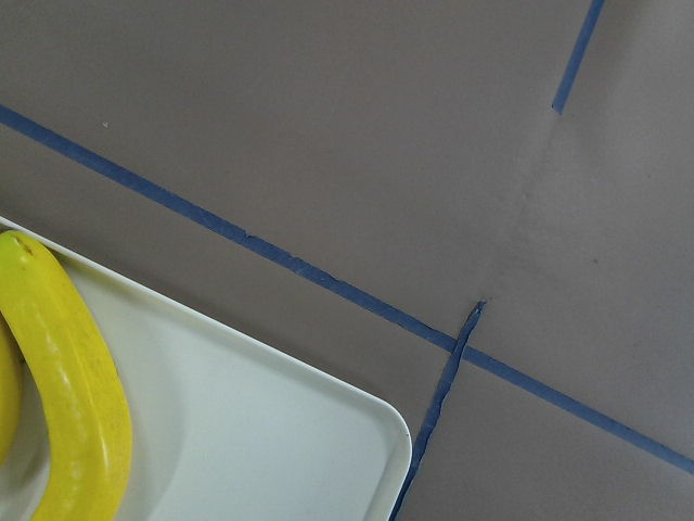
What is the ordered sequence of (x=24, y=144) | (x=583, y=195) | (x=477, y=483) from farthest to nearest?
(x=583, y=195) → (x=477, y=483) → (x=24, y=144)

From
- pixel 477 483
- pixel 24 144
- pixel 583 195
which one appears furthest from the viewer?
pixel 583 195

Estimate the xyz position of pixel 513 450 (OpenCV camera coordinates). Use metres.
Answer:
(0.118, 0.133, 0.358)

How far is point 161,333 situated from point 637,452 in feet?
1.171

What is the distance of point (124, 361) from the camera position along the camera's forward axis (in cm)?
30.3

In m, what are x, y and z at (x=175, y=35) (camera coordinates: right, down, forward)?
(-0.114, -0.151, 0.334)

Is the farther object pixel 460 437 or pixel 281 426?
pixel 460 437

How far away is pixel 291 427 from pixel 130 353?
0.108m

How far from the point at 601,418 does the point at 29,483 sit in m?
0.383

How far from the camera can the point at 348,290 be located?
342 mm

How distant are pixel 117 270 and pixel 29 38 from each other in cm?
15.5

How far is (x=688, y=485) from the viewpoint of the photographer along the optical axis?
39.0cm

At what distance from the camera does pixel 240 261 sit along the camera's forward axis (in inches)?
12.86

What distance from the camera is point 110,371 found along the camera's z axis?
28.6cm

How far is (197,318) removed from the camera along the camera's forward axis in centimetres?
31.3

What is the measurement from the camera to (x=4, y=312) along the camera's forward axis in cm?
26.8

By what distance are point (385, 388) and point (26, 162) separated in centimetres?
26.6

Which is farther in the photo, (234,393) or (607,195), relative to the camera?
(607,195)

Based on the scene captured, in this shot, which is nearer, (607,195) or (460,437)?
(460,437)

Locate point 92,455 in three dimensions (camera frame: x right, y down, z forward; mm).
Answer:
(-134, 101, 264)

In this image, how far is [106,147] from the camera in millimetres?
315

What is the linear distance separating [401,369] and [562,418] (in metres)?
0.130

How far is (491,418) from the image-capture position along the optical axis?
1.170 feet
